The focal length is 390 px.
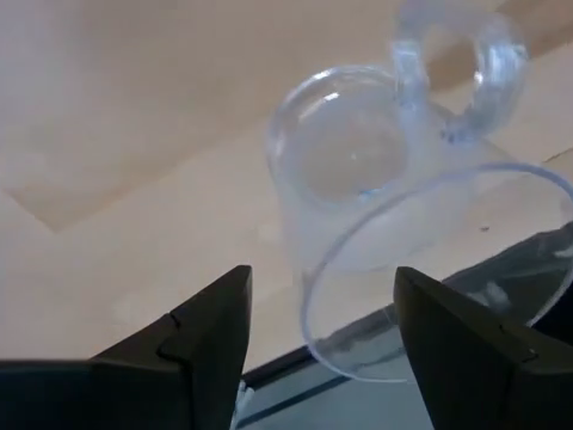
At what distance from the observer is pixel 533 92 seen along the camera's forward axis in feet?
0.523

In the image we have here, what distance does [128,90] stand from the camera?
130 mm

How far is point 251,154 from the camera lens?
0.153 m

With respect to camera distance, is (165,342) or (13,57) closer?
(165,342)

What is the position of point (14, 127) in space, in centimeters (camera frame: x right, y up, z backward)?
(-9.0, 2.9, -13.0)

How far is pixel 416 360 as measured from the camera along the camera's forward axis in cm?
9.0

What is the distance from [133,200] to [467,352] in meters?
0.130

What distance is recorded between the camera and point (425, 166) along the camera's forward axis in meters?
0.170

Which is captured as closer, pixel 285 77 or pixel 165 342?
pixel 165 342

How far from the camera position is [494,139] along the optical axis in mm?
169

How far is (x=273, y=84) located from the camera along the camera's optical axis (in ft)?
0.454

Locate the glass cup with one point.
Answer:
[412,227]

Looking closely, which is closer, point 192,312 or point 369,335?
point 192,312

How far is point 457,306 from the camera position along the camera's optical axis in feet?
0.257

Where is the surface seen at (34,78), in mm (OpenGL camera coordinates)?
(-79, 43, -122)

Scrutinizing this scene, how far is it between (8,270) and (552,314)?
298 millimetres

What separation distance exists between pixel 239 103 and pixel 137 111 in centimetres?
3.5

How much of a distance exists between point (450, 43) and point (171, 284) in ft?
0.511
